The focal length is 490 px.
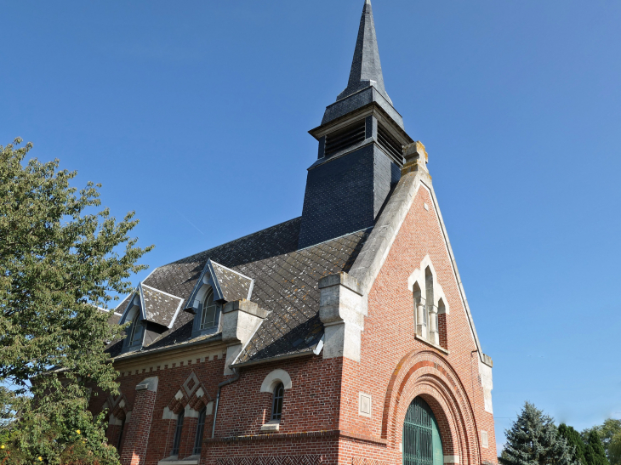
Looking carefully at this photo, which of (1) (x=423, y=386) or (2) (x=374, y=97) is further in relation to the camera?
(2) (x=374, y=97)

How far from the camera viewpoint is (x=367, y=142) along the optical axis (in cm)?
1759

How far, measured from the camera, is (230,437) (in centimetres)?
1138

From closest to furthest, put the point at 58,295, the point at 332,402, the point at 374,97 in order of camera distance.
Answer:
the point at 332,402 → the point at 58,295 → the point at 374,97

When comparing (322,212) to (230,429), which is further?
(322,212)

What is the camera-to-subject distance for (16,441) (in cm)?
1214

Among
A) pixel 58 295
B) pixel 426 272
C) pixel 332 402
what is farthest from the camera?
pixel 426 272

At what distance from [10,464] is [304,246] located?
10091mm

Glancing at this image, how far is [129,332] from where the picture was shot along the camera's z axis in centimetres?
1678

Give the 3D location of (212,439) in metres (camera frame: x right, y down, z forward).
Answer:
(-2.33, 4.93, 11.70)

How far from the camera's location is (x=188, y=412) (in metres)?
13.3

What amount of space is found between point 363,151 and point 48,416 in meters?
12.5

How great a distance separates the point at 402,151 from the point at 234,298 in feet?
28.8

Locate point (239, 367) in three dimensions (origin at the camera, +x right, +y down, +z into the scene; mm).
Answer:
(-1745, 3322, 12102)

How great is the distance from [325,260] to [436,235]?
4.26 m

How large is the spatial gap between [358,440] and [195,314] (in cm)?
674

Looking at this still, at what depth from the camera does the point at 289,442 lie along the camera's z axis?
10328 millimetres

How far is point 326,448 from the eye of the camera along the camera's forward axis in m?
9.77

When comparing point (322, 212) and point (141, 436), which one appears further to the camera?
point (322, 212)

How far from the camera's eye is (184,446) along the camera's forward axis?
511 inches

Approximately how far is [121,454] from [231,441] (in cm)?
462

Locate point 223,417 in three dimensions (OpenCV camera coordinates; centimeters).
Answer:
(-210, 447, 1187)

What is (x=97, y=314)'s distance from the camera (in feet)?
43.0
